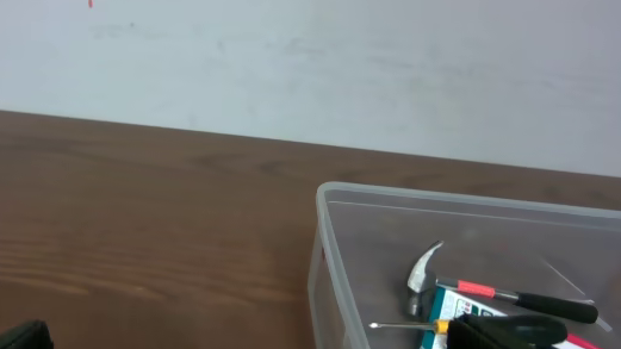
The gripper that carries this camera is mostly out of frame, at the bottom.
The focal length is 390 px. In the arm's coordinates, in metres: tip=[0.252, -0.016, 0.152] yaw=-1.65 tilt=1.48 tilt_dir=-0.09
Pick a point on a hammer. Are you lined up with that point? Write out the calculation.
Hammer: at (571, 310)
Going straight down, the gripper lands: below the picture
Error right in the picture ≈ 0.294 m
Error up in the picture ≈ 0.174 m
Picture right, in the arm's axes = (cos(yaw), sin(yaw)) = (cos(-1.65), sin(-1.65)) = (-0.079, -0.997)
Picture up, in the arm's axes = (-sin(yaw), cos(yaw)) = (0.997, -0.079)
Move = error right * picture right + error up * picture up = 0.294 * (-0.079, -0.997) + 0.174 * (0.997, -0.079) = (0.150, -0.307) m
Goal = tip + move = (0.252, -0.016) + (0.150, -0.307) = (0.402, -0.323) m
Length of the move = sqrt(0.150^2 + (-0.307)^2) = 0.342 m
Lined up (within 0.02 m)? 0.342 >= 0.02, so no
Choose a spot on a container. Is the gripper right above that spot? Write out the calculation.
Container: at (558, 250)
Going straight down, the gripper lands: below the picture
Error right in the picture ≈ 0.298 m
Error up in the picture ≈ 0.223 m
Picture right, in the arm's axes = (cos(yaw), sin(yaw)) = (cos(-1.65), sin(-1.65)) = (-0.079, -0.997)
Picture up, in the arm's axes = (-sin(yaw), cos(yaw)) = (0.997, -0.079)
Move = error right * picture right + error up * picture up = 0.298 * (-0.079, -0.997) + 0.223 * (0.997, -0.079) = (0.199, -0.315) m
Goal = tip + move = (0.252, -0.016) + (0.199, -0.315) = (0.451, -0.331) m
Length of the move = sqrt(0.199^2 + (-0.315)^2) = 0.373 m
Lined up (within 0.02 m)? 0.373 >= 0.02, so no
